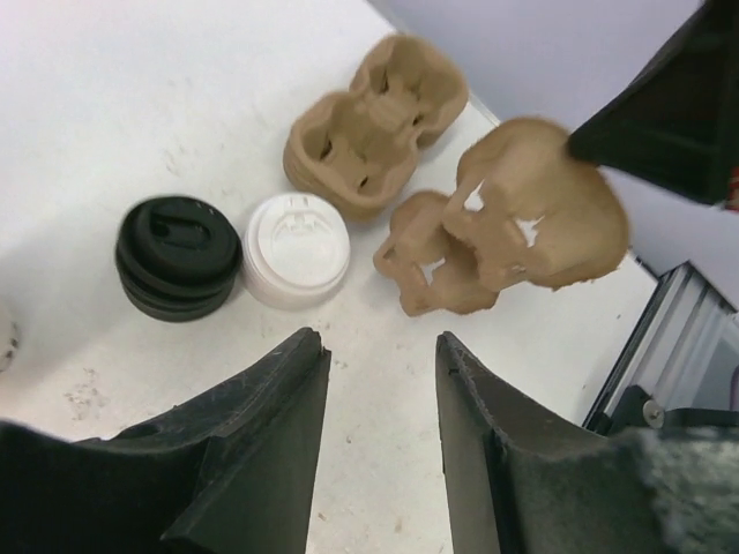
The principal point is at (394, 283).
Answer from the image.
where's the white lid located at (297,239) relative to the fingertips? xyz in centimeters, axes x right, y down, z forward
[-7.3, -5.2, 25.5]
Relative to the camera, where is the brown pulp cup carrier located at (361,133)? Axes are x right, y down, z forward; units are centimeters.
[-3.1, -14.2, 47.4]
